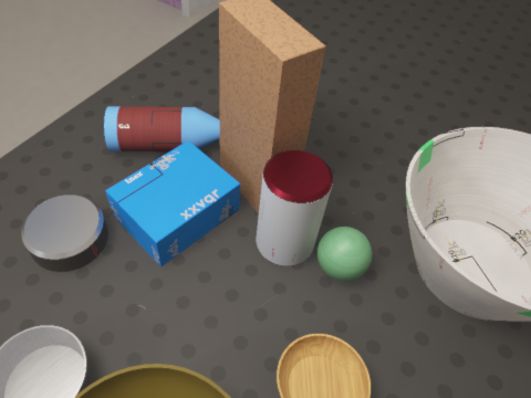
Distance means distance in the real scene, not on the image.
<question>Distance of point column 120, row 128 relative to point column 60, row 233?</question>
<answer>About 15.3 centimetres</answer>
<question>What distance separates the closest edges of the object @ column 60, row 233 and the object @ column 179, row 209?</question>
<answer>About 1.2 centimetres</answer>
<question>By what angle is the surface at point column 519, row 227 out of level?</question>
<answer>About 66 degrees</answer>
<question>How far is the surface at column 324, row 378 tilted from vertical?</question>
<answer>About 90 degrees</answer>
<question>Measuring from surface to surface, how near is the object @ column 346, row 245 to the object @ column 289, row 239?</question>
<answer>About 0.5 centimetres</answer>
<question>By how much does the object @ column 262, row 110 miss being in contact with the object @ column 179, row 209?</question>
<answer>About 1.6 centimetres</answer>
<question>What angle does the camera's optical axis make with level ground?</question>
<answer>About 51 degrees</answer>
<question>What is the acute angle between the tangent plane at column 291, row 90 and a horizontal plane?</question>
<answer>About 90 degrees</answer>
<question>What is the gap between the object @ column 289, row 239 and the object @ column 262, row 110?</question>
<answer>About 0.5 centimetres</answer>
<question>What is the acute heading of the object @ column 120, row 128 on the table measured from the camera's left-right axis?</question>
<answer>About 3 degrees</answer>
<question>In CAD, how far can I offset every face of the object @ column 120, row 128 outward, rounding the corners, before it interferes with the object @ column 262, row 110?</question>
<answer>About 1.0 centimetres</answer>
